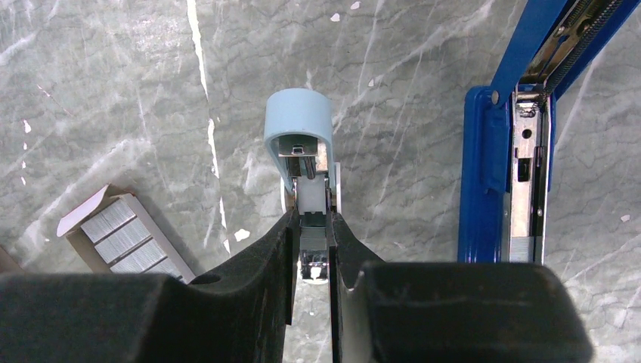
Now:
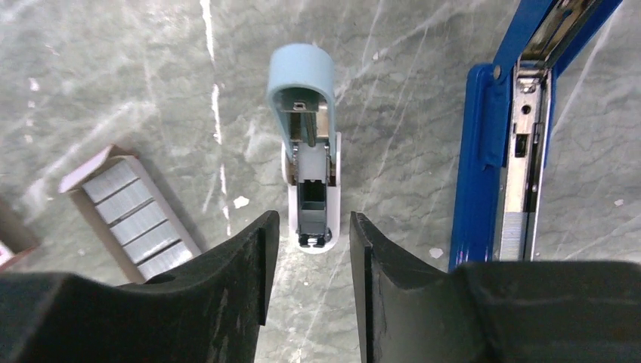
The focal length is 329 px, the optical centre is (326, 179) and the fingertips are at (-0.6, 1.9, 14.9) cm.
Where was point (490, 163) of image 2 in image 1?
[493, 188]
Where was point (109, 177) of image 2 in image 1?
[107, 216]
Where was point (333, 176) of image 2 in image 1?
[334, 206]
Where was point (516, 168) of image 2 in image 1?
[520, 192]
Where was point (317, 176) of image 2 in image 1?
[317, 208]
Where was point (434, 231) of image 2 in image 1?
[439, 254]
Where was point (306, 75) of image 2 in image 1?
[302, 122]
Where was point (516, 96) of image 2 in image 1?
[516, 121]
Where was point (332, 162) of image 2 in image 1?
[333, 194]
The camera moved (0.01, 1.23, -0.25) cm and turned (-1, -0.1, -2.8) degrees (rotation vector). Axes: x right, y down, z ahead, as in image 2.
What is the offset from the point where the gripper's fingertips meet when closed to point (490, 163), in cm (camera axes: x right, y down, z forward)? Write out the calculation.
In image 1: (493, 188)
Lens distortion: small
Without the rotation = (493, 188) rotated by (1, 0.1, 2.8) degrees = (493, 190)
Shift in y = 190 - 163 = 27 px
Pixels from centre = 190 - 179 = 11 px
Depth = (focal length · move down - pixels from centre · move ahead) / shift = (329 · 1.23 - 11 · (-0.25)) / 27 = (404.67 - (-2.75)) / 27 = 407.42 / 27 = 15.1 cm
Right of the camera = (x - centre x) · depth / focal length = (490 - 326) · 15.1 / 329 = 7.5 cm
Down from the camera = (y - centre y) · depth / focal length = (163 - 179) · 15.1 / 329 = -0.7 cm
Offset = (right, down, depth) - fingertips = (7.5, -0.7, 15.1) - (-0.6, 1.9, 14.9) = (8.1, -2.6, 0.2) cm
Is that point where the fingertips would close? no
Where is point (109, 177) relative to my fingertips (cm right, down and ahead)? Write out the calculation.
In image 1: (107, 216)
Lens distortion: small
Without the rotation = (107, 216) rotated by (1, 0.1, 2.8) degrees = (107, 199)
Shift in y = 199 - 177 = 22 px
Pixels from centre = 199 - 179 = 20 px
Depth = (focal length · move down - pixels from centre · move ahead) / shift = (329 · 1.23 - 20 · (-0.25)) / 22 = (404.67 - (-5)) / 22 = 409.67 / 22 = 18.6 cm
Right of the camera = (x - centre x) · depth / focal length = (109 - 326) · 18.6 / 329 = -12.3 cm
Down from the camera = (y - centre y) · depth / focal length = (177 - 179) · 18.6 / 329 = -0.1 cm
Offset = (right, down, depth) - fingertips = (-12.3, -0.1, 18.6) - (-0.6, 1.9, 14.9) = (-11.7, -2.0, 3.7) cm
Is that point where the fingertips would close? no
